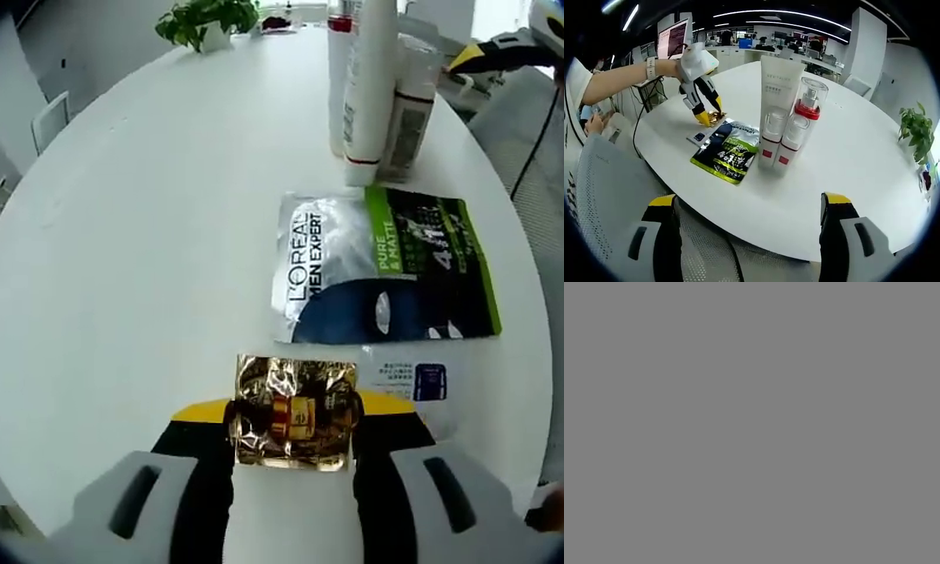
the pouch at pixel (728, 151) depth estimate: 10.2 in.
the tube at pixel (778, 111) distance to camera: 6.4 in.
closest between point (732, 183) and point (761, 212): Point (761, 212).
point (742, 174) or point (774, 152) farther away: Point (742, 174).
camera-to-point (727, 76) distance: 24.1 in.
more distant of point (706, 114) / point (712, 229): Point (706, 114).
